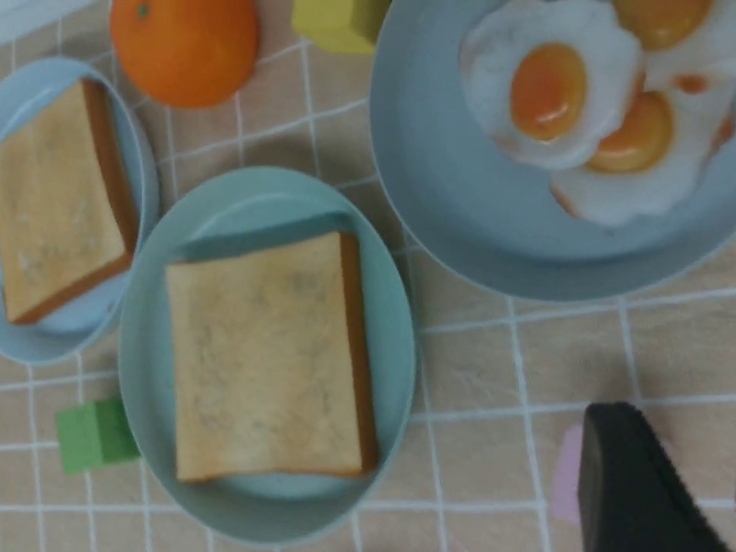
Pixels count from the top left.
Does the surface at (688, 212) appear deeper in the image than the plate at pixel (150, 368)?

no

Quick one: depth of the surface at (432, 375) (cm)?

32.7 cm

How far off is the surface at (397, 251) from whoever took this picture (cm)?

34.3 cm

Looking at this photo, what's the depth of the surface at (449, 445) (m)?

0.321 m

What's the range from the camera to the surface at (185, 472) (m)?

0.380 m

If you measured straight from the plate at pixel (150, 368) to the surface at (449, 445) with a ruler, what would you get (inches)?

7.5 in

